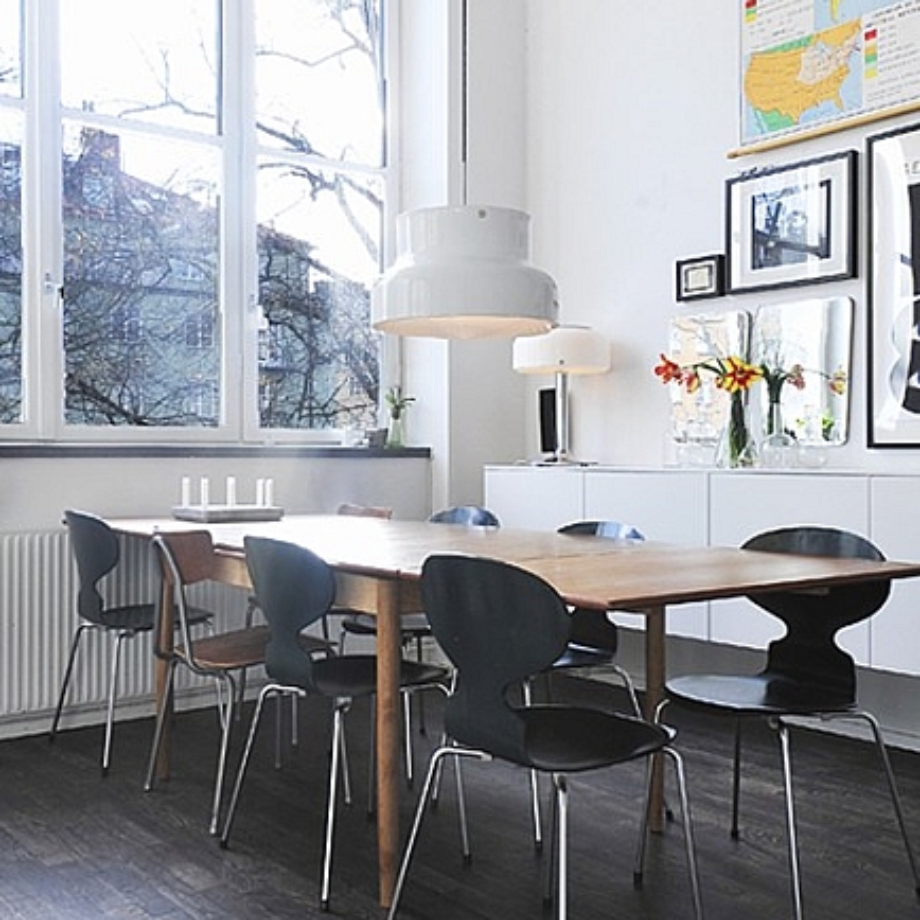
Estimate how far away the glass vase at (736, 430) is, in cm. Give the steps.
Endpoints: (738, 392), (738, 468)
Physical size ~ 29.7 cm
Size in the image = 468 - 392 = 76 px
Focal length ~ 1180 px
Distance from the camera = focal length * physical size / size in the image = 1180 * 29.7 / 76 = 461.1 cm
